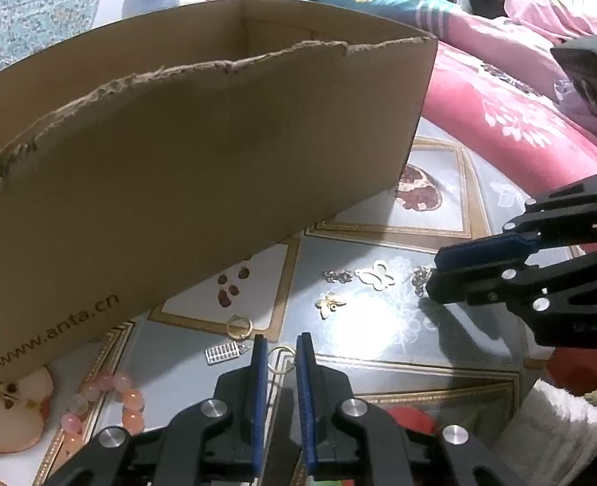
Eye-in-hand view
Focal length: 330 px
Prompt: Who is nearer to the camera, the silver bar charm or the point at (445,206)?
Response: the silver bar charm

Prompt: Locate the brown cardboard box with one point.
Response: (148,197)

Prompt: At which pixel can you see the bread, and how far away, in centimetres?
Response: I can't see the bread here.

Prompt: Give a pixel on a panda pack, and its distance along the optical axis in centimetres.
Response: No panda pack in view, so I can't say.

